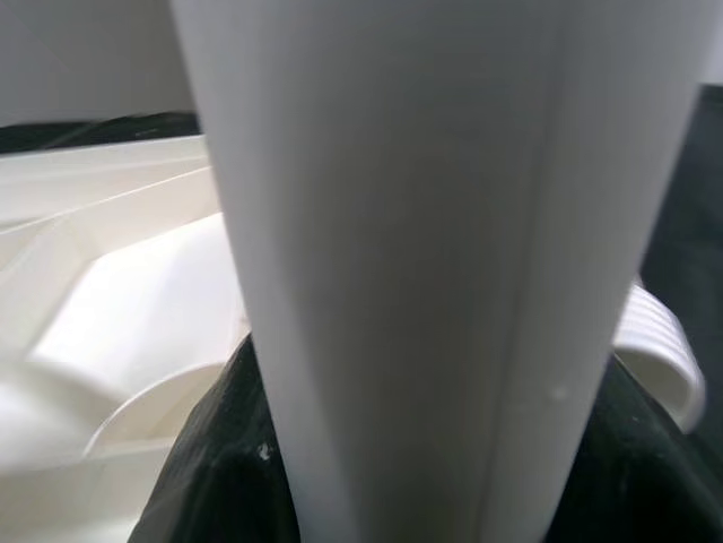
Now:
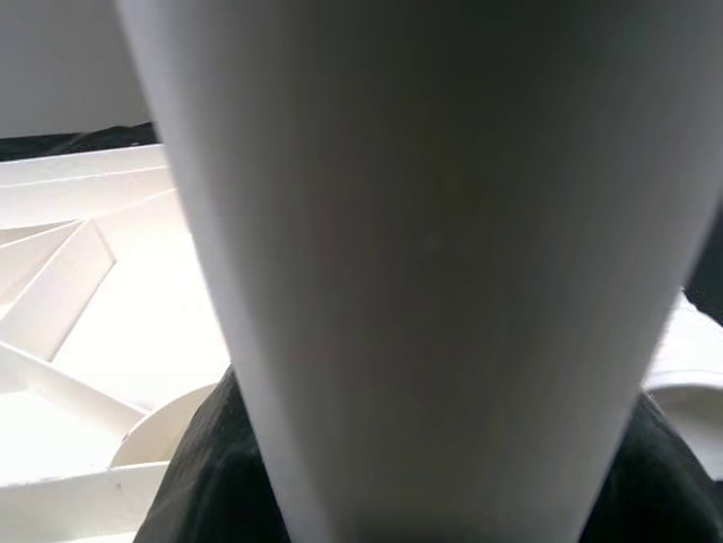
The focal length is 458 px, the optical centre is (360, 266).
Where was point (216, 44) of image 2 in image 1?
out of view
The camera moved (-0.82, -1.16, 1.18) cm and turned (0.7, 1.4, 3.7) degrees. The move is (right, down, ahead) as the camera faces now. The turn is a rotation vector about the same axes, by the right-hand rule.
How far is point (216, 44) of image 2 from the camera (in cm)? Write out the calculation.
In image 1: out of view, so can't triangulate
Depth ≈ 4.4 cm
